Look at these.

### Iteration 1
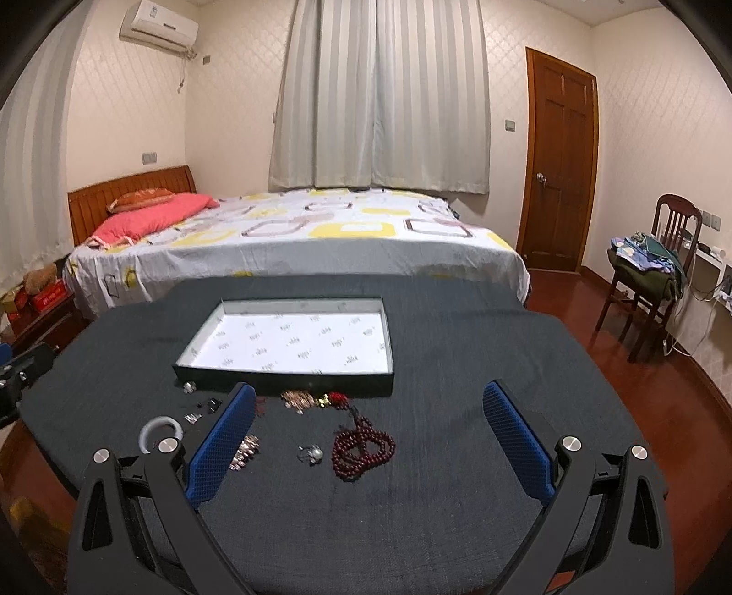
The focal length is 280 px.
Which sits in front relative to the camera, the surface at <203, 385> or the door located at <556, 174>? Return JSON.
{"estimate": "surface at <203, 385>"}
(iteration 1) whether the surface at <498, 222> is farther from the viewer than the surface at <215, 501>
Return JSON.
{"estimate": true}
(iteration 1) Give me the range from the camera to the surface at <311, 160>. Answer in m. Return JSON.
{"estimate_m": 1.9}

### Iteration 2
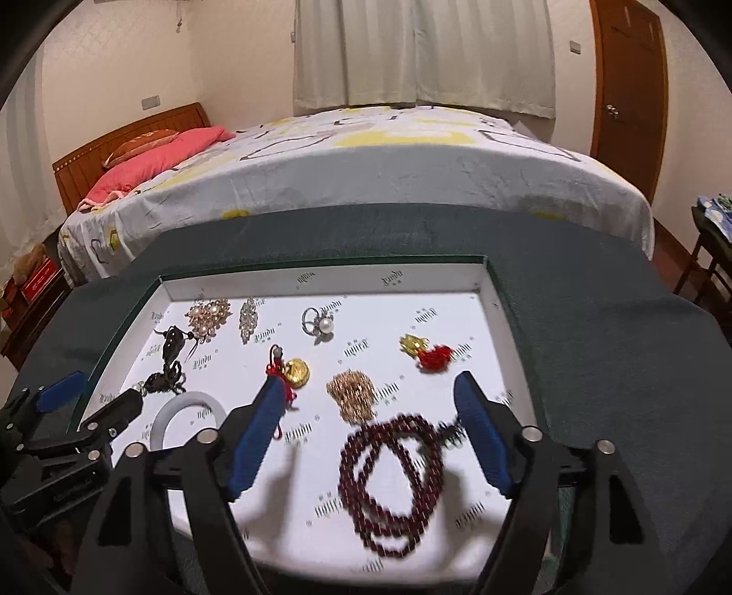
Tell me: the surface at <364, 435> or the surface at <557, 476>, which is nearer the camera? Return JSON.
{"estimate": "surface at <557, 476>"}
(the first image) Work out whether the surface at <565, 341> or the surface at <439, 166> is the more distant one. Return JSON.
{"estimate": "surface at <439, 166>"}
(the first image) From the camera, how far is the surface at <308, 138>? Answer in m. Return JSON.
{"estimate_m": 1.8}
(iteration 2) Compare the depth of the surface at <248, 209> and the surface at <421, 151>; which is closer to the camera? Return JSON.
{"estimate": "surface at <421, 151>"}
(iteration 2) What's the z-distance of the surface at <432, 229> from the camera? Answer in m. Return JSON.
{"estimate_m": 0.3}
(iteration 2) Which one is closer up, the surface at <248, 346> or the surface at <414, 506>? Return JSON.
{"estimate": "surface at <414, 506>"}
